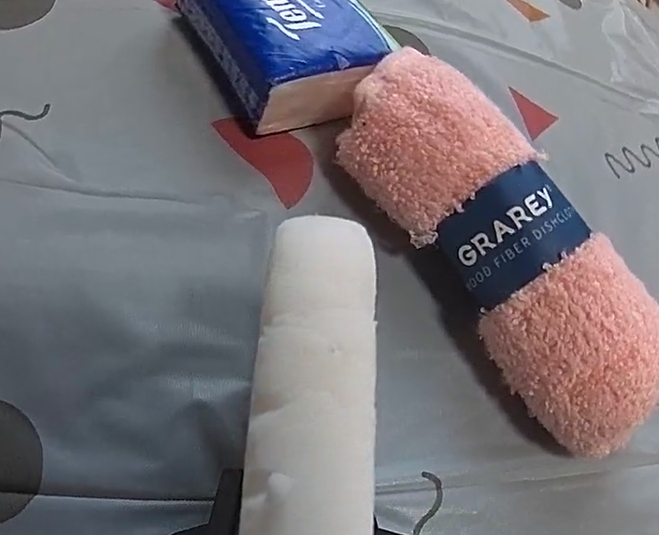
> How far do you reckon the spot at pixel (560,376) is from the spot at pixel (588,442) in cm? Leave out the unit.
2.1
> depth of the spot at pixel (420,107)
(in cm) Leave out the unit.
14.6
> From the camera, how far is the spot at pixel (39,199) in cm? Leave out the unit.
13.8
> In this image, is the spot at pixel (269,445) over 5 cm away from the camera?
yep
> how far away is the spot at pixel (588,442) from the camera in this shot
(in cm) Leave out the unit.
13.0
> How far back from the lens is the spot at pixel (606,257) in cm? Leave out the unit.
13.6
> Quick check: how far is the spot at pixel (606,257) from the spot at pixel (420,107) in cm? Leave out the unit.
6.5
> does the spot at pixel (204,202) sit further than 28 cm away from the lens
nope
